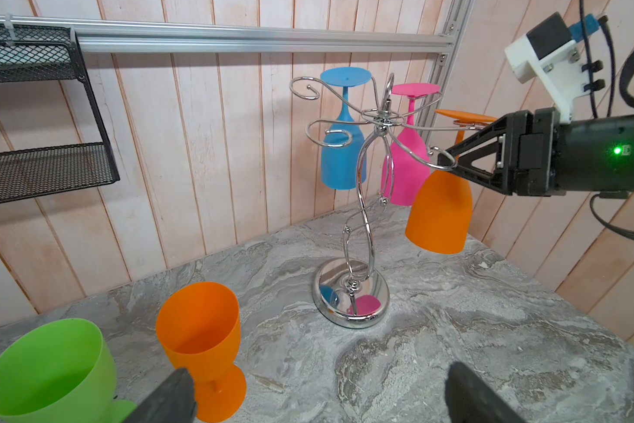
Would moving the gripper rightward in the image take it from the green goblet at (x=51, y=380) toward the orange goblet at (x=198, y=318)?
Yes.
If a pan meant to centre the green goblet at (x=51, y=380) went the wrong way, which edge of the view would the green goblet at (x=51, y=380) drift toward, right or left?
Left.
